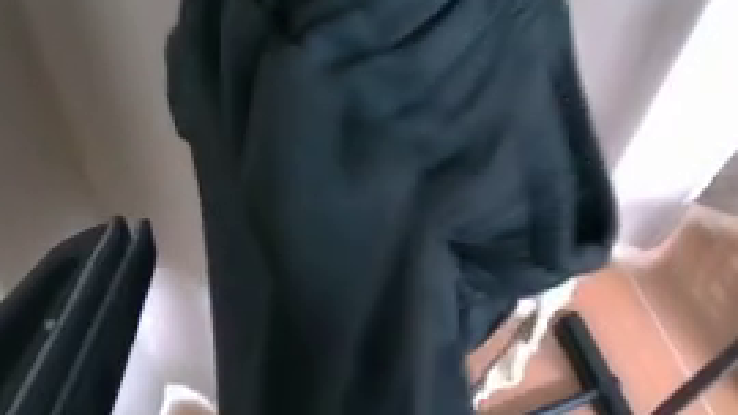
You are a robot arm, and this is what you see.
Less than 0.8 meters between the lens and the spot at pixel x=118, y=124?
Yes
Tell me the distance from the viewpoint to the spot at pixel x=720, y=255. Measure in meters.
1.414 meters
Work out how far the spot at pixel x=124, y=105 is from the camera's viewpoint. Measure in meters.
0.591 meters
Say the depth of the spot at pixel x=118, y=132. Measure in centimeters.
61.5 centimeters
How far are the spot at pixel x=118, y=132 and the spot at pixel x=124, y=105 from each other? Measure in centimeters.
3.1 centimeters
